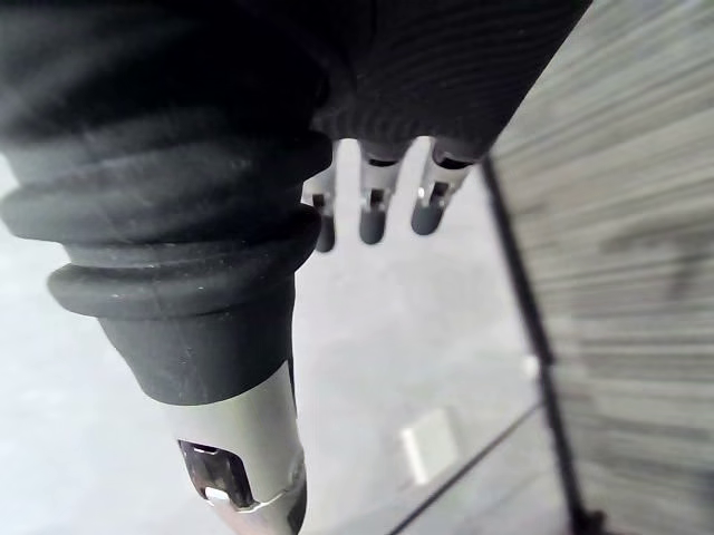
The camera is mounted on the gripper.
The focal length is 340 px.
Pixel <653, 152> closer than 240 millimeters to the lens? Yes or no?

no

Pixel <383, 434> closer than 200 millimeters to the lens? Yes or no?

no

Pixel <572, 263> closer than 400 millimeters to the lens? Yes or no?

no

